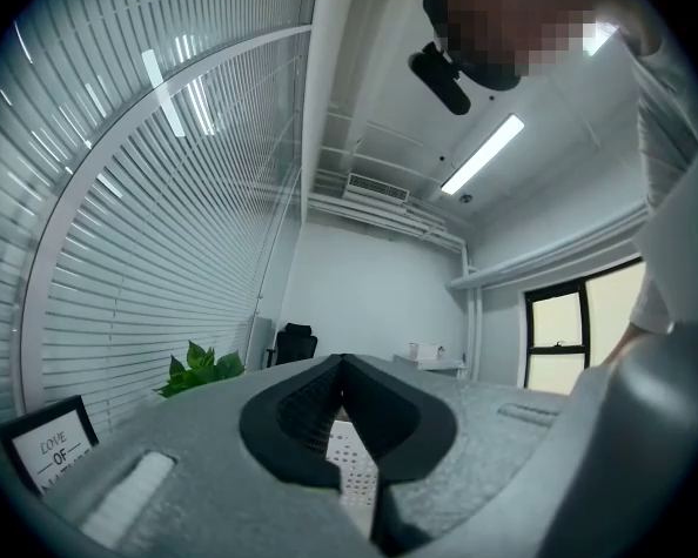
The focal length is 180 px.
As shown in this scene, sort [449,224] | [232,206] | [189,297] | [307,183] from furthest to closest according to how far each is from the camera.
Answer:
[449,224], [307,183], [232,206], [189,297]

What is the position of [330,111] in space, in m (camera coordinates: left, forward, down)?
(0.232, 1.737, -2.165)

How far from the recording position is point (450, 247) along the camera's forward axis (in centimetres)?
307.2

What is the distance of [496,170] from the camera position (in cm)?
191.4

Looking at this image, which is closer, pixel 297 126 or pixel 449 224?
pixel 297 126

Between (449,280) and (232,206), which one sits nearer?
(232,206)

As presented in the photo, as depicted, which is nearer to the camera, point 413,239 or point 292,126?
point 292,126

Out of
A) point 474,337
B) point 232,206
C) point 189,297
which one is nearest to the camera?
point 189,297

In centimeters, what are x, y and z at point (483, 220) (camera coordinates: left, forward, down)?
(-257.0, 280.8, -109.6)

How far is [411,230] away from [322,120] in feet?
7.03

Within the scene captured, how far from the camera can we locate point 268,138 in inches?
26.26

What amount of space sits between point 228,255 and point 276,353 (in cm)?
183.8

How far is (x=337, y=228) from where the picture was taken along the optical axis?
296.4cm

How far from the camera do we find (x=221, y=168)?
1.402 ft

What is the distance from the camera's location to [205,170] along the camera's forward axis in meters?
0.36

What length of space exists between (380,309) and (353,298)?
0.47 meters

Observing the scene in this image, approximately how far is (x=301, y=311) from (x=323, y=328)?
1.313 ft

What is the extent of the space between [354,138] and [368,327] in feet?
8.98

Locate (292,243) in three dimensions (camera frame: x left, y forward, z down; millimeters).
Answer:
(695, 2074, -428)

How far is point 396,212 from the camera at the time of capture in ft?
8.60

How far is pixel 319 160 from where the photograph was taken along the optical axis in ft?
7.92

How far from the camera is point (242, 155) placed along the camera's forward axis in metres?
0.52

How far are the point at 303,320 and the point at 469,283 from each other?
2794 millimetres
